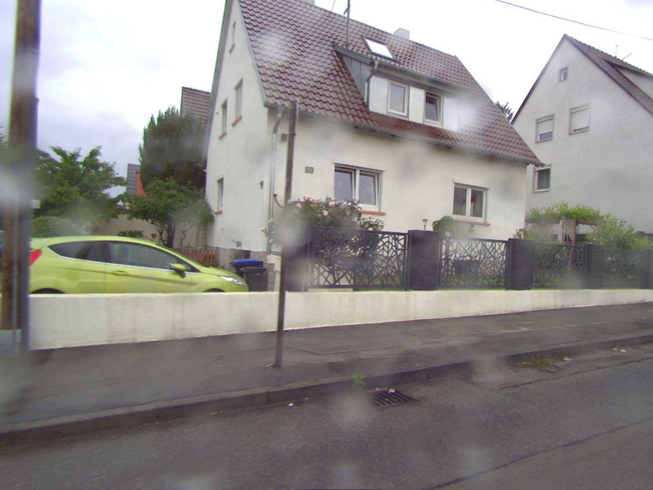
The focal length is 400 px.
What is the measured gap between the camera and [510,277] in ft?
28.4

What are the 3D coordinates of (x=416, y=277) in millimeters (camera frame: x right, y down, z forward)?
(1711, 584, 7540)

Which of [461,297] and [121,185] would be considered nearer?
[461,297]

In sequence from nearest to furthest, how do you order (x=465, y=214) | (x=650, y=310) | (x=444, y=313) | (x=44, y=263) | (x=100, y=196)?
(x=44, y=263), (x=444, y=313), (x=650, y=310), (x=465, y=214), (x=100, y=196)

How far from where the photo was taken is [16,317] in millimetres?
4846

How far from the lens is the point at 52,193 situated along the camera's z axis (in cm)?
1490

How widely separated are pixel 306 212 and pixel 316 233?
60 cm

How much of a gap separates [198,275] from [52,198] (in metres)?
10.5

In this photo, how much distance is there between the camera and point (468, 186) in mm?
13688

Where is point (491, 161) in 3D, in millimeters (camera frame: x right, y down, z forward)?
(5857, -2849, 13951)

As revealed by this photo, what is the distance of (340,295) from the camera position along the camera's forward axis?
6830 millimetres

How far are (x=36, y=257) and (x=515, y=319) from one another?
8404mm

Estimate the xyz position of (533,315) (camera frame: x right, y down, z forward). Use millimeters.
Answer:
(4632, 1499, 8764)

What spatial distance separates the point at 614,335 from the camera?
6.69 metres

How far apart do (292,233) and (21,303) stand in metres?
3.51

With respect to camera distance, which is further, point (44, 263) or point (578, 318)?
point (578, 318)

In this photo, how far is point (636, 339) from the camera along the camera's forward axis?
22.7ft

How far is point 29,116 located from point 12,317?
2.22m

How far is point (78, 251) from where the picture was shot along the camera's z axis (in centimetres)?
641

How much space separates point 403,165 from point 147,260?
793cm

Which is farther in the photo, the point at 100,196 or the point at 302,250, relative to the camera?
the point at 100,196

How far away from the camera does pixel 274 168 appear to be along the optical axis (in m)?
10.5

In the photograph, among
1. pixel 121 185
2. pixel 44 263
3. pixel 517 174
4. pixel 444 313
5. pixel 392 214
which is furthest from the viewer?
pixel 121 185
